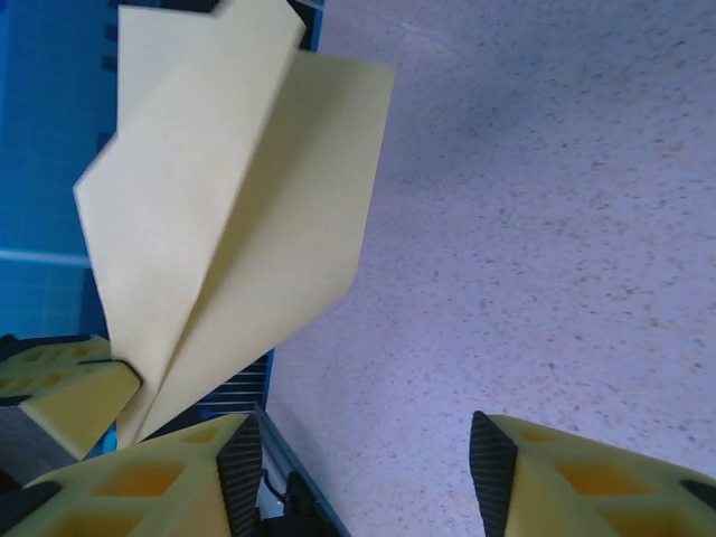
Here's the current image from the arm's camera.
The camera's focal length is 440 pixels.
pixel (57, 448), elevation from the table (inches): 10.3
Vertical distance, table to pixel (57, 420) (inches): 10.4
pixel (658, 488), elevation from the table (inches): 7.1
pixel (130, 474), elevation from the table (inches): 9.6
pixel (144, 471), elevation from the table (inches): 9.5
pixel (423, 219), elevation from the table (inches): 0.0
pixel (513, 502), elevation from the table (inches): 7.4
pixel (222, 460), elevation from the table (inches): 9.1
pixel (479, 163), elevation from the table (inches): 0.0
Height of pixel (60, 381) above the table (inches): 10.4
